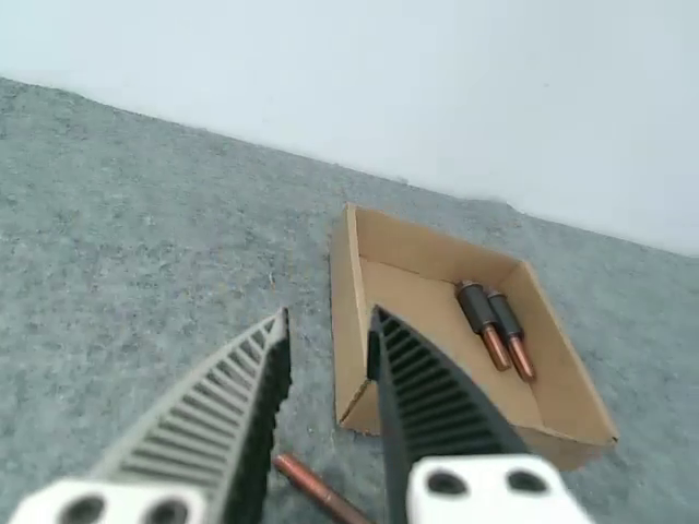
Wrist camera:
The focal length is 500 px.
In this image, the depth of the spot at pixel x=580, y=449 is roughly 253mm.
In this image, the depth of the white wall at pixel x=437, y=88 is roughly 464mm.
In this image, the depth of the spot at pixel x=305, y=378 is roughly 264mm.
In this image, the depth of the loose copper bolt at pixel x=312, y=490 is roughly 210mm.
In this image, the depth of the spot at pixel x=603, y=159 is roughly 546mm.
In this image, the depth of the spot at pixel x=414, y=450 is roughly 85mm.
